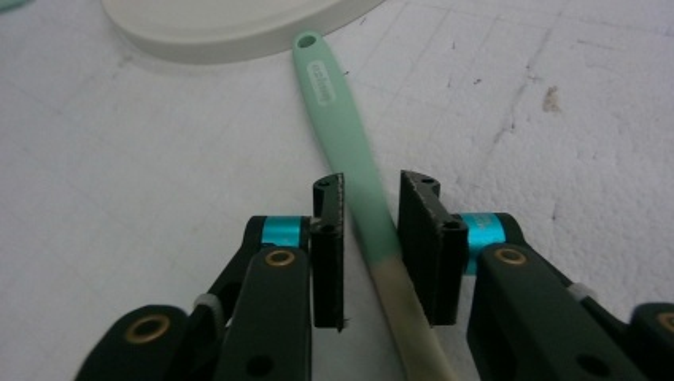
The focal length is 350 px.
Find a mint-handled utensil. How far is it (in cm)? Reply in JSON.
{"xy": [328, 99], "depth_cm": 13.2}
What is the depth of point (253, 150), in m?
0.136
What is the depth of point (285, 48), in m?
0.155
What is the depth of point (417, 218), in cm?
8.2
